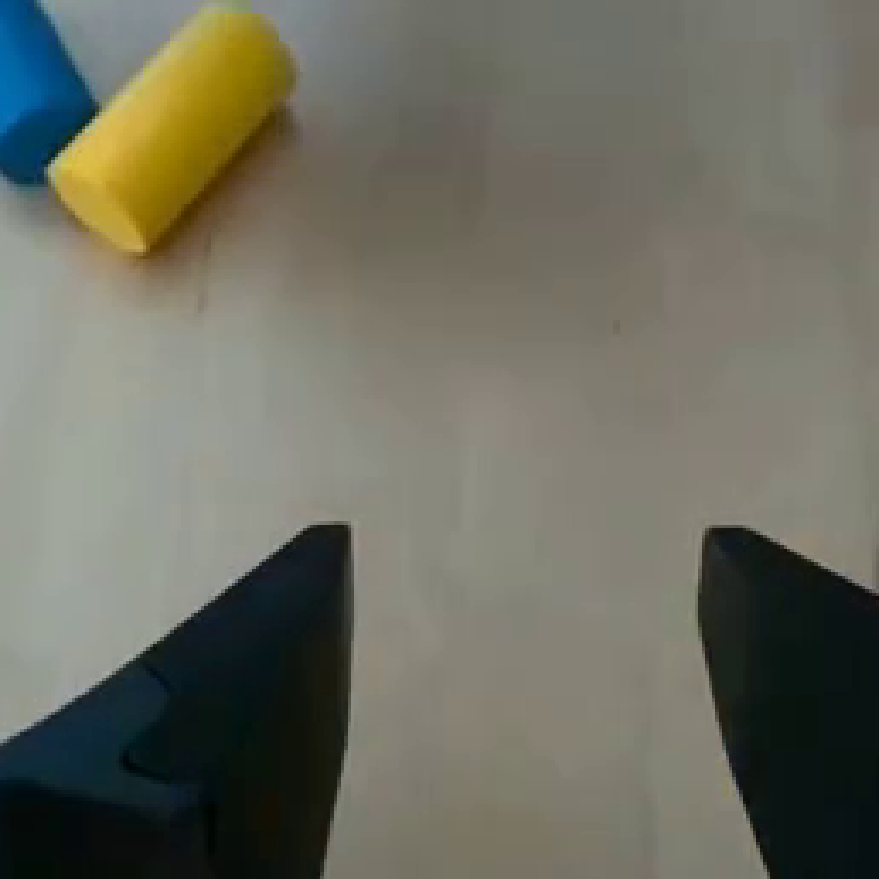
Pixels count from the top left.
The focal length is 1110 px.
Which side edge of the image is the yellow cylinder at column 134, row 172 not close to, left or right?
Right
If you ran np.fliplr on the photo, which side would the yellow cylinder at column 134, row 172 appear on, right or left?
Right
